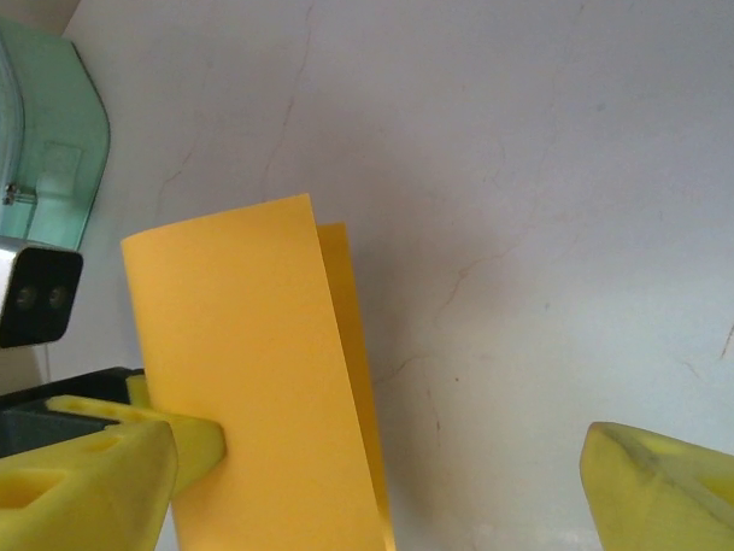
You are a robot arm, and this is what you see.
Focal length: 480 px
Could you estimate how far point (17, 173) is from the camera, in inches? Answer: 18.5 in, roughly.
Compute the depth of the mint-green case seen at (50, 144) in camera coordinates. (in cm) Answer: Around 47.1 cm.
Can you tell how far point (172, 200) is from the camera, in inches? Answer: Approximately 16.3 in.
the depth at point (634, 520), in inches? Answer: The depth is 3.0 in.
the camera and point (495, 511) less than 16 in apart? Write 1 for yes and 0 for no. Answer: 1
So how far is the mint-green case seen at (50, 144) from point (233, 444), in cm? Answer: About 44.1 cm apart.
